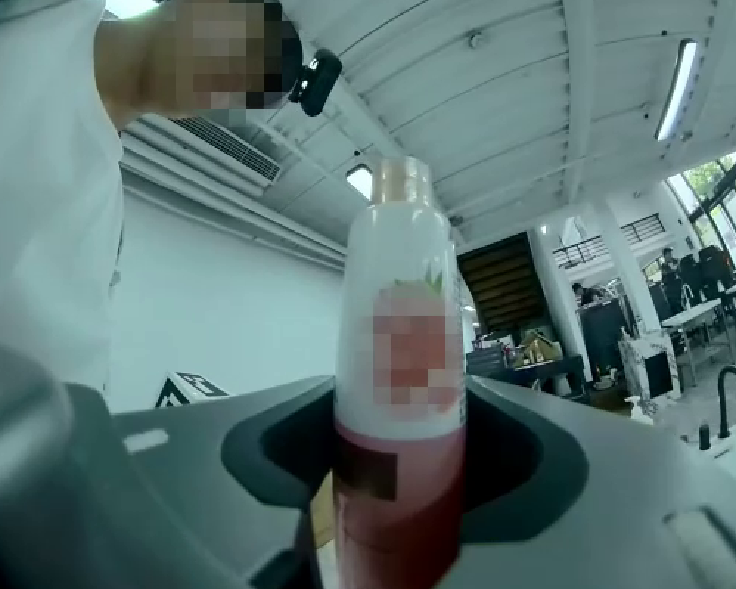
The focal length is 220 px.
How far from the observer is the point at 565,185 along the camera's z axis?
6.438 ft

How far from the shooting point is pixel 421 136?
5.180ft

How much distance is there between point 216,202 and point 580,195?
4.25m

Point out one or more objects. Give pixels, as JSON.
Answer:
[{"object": "bottle", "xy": [401, 269]}]

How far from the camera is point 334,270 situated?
3250 millimetres

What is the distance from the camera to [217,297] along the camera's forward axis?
1889 millimetres

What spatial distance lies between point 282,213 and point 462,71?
88.12 inches

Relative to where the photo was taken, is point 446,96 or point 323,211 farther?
point 323,211

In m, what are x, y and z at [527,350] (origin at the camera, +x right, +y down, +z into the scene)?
(1.883, 0.724, 2.248)

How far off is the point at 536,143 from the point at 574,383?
2939 mm

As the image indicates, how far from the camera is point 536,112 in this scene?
121.4 centimetres

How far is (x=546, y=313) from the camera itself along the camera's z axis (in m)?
3.40

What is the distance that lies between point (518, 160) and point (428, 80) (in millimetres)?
1358

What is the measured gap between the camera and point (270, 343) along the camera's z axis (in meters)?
2.21

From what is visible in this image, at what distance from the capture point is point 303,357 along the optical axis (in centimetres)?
245.4

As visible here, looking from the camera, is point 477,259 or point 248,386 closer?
point 248,386

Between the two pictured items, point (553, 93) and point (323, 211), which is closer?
point (553, 93)

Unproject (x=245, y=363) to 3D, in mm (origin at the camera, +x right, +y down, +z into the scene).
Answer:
(-1129, 641, 1955)
